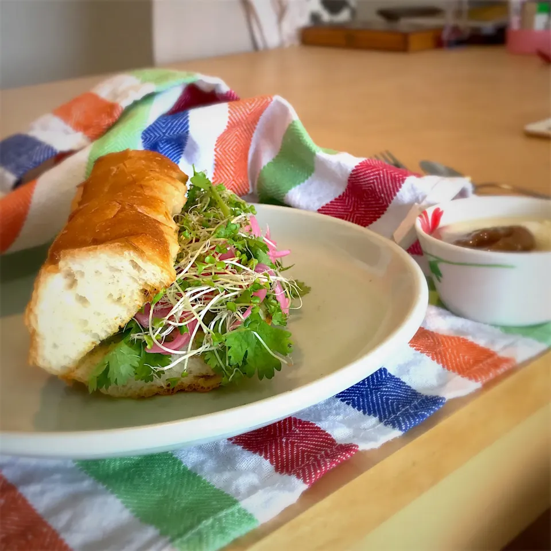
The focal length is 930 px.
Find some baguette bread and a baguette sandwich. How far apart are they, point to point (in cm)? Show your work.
Baguette bread: pixel (107, 263), depth ~ 46.1 cm
Baguette sandwich: pixel (160, 285), depth ~ 47.0 cm
Offset across the image ~ 2.7 cm
Depth offset = 47.0 - 46.1 = 0.9 cm
Distance = sqrt(offset across the image**2 + depth offset**2) = sqrt(2.7**2 + 0.9**2) = 2.8 cm
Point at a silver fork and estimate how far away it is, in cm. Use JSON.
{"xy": [390, 159], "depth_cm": 73.7}
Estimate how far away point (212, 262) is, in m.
0.509
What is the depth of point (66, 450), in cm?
38.8
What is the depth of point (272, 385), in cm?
48.1
